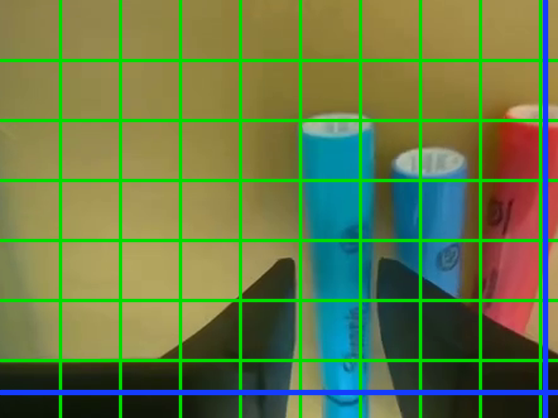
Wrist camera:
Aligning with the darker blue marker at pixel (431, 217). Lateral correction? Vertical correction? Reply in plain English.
0.023 meters right and 0.018 meters up, then it's aligned.
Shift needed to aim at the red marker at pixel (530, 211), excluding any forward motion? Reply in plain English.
Shift 0.048 meters right and 0.019 meters up.
